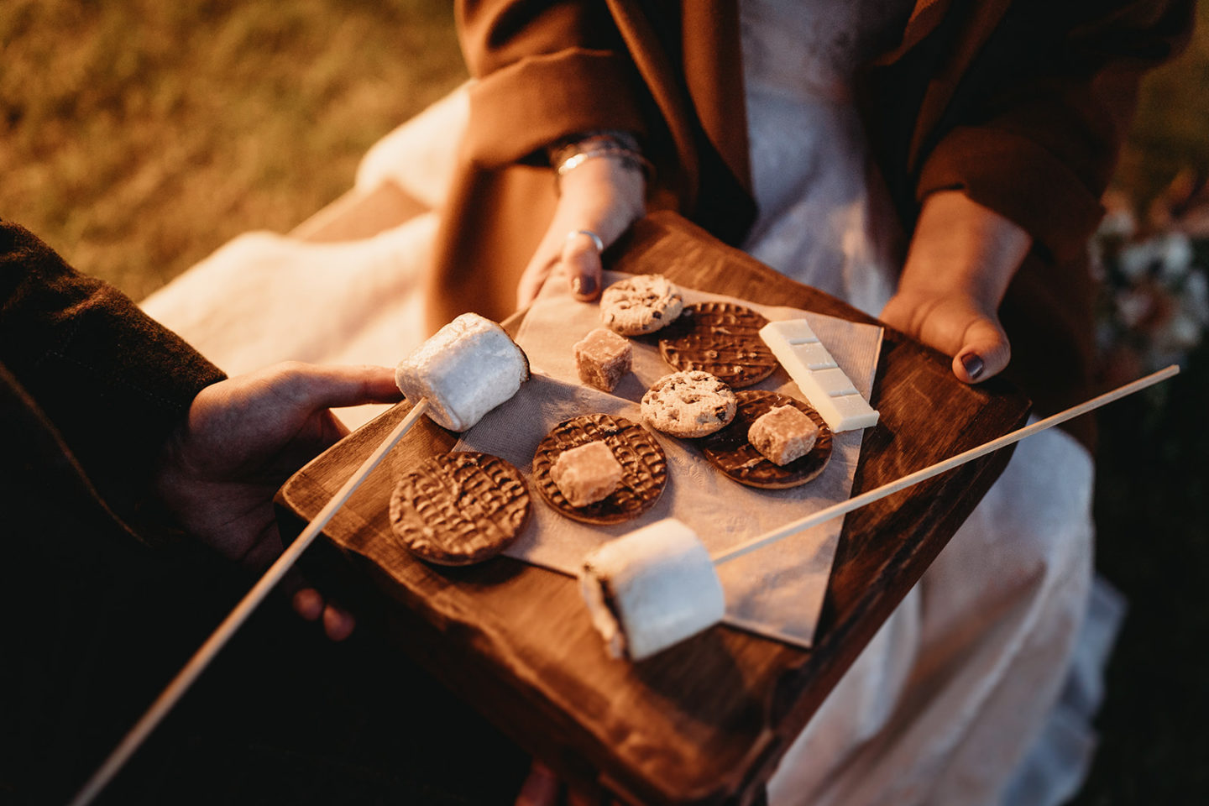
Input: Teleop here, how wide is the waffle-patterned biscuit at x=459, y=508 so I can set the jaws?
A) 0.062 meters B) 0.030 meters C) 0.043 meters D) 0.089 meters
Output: A) 0.062 meters
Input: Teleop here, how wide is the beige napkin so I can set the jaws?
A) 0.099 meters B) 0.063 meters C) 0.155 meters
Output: C) 0.155 meters
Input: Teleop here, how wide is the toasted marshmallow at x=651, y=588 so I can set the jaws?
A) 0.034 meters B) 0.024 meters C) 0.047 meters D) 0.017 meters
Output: C) 0.047 meters
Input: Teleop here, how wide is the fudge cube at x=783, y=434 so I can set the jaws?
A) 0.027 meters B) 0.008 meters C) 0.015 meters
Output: A) 0.027 meters
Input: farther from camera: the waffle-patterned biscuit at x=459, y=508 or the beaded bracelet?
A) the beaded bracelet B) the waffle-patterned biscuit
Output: A) the beaded bracelet
